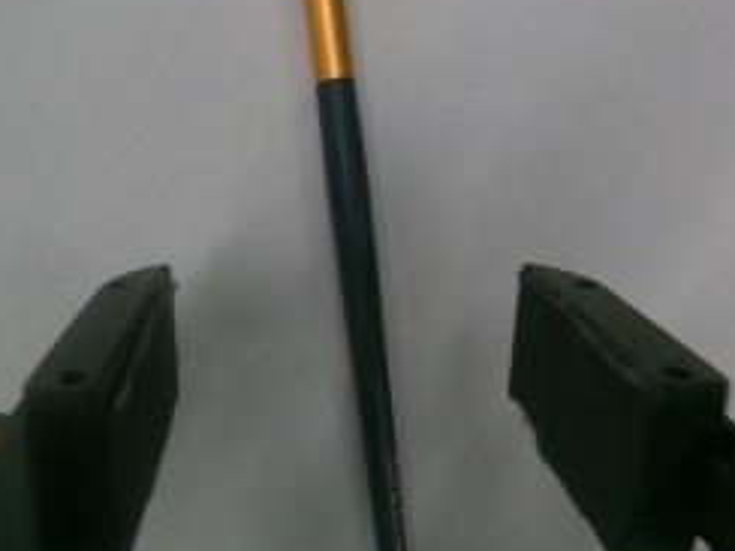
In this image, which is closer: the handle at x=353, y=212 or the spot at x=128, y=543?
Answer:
the spot at x=128, y=543
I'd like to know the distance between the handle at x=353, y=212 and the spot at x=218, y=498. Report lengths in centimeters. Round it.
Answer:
6 cm
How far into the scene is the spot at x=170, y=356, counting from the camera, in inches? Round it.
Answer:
4 in
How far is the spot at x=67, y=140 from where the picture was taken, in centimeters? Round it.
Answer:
12 cm
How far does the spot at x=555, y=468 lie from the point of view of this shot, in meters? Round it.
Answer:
0.09 m
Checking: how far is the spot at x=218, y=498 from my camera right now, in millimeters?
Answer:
127 mm
